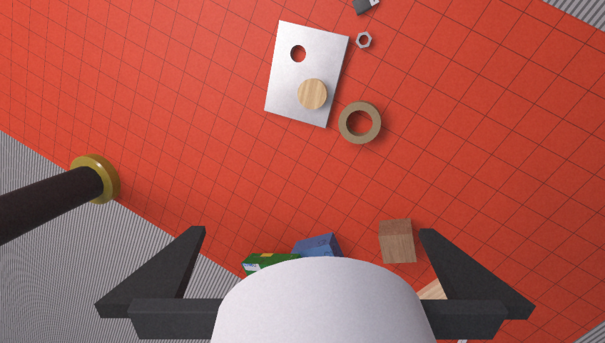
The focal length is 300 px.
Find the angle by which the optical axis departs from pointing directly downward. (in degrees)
25
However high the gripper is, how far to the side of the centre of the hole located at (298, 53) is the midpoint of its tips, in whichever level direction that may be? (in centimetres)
11.8
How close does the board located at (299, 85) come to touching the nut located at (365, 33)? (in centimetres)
0.8
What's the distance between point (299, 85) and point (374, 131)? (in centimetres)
11.0
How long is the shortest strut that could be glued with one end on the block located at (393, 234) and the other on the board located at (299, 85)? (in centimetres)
15.0
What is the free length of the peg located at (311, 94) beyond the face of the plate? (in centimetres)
1.0
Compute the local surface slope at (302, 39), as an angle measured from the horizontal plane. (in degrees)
0
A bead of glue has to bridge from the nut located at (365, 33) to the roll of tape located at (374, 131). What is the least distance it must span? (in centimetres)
5.9
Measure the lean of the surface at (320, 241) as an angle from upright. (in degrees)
0
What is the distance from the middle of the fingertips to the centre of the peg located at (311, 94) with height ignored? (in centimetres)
7.2
